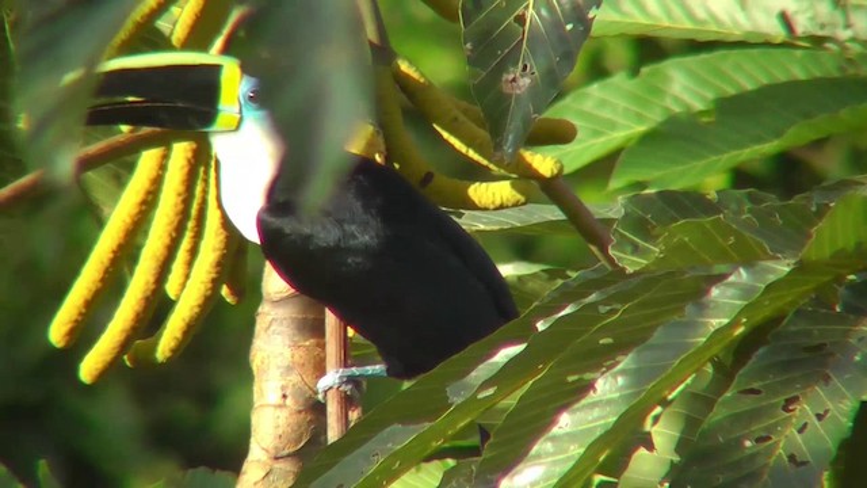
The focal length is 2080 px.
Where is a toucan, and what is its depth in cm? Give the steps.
Pixel: (331, 240)
Endpoints: (111, 61), (481, 338)
Apparent size = sqrt((481 - 111)**2 + (338 - 61)**2) = 462 px
True size ~ 37.2 cm
Depth = focal length * true size / apparent size = 2080 * 37.2 / 462 = 167.5 cm
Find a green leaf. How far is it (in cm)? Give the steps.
Pixel: (679, 94)
Endpoints: (541, 148), (866, 56)
Apparent size = sqrt((866 - 541)**2 + (148 - 56)**2) = 338 px
True size ~ 25.3 cm
Depth = focal length * true size / apparent size = 2080 * 25.3 / 338 = 155.7 cm
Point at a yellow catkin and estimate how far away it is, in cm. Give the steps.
Pixel: (146, 265)
Endpoints: (92, 381), (195, 143)
Apparent size = sqrt((195 - 92)**2 + (381 - 143)**2) = 259 px
True size ~ 16.1 cm
Depth = focal length * true size / apparent size = 2080 * 16.1 / 259 = 129.3 cm
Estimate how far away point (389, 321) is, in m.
1.719
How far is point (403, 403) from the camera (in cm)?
112.9
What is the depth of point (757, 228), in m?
1.126
